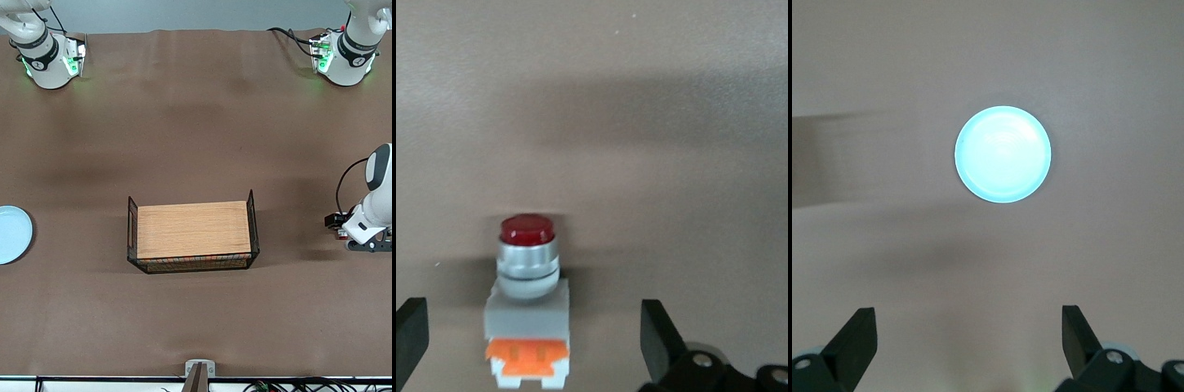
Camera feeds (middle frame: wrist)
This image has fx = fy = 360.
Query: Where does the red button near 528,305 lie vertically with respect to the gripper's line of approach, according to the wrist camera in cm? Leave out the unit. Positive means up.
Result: 0.9
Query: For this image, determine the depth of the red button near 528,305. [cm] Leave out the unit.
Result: 15.8
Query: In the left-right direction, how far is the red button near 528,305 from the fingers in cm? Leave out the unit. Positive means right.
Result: -0.2
